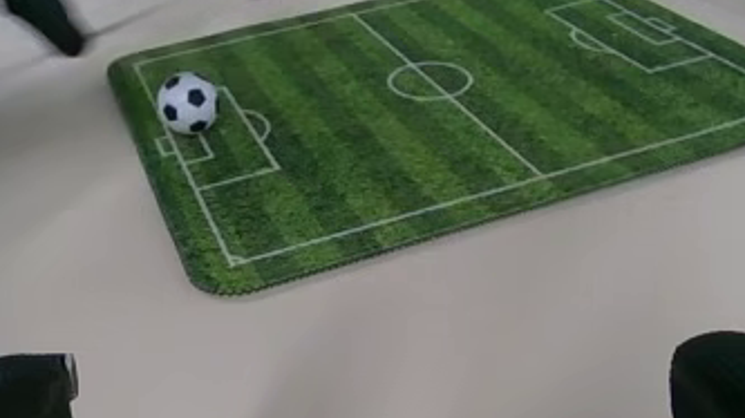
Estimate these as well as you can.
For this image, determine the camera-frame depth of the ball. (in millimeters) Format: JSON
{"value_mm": 320}
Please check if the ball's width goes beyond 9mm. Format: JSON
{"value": true}
